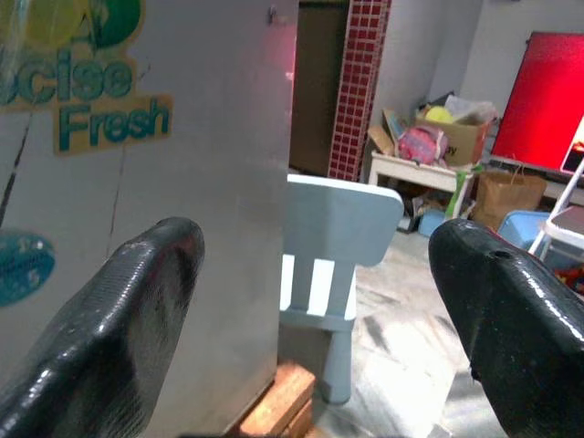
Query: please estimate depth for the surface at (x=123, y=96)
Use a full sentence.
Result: The estimated depth of the surface at (x=123, y=96) from the camera is 34.0cm.
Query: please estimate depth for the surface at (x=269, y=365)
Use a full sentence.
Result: The estimated depth of the surface at (x=269, y=365) from the camera is 79.6cm.
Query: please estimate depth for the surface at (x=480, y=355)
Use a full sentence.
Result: The estimated depth of the surface at (x=480, y=355) from the camera is 7.9cm.
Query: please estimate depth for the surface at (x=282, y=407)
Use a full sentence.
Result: The estimated depth of the surface at (x=282, y=407) from the camera is 79.5cm.
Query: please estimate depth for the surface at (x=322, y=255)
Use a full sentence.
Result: The estimated depth of the surface at (x=322, y=255) from the camera is 83.4cm.
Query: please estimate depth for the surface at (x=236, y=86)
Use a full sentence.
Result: The estimated depth of the surface at (x=236, y=86) from the camera is 45.9cm.
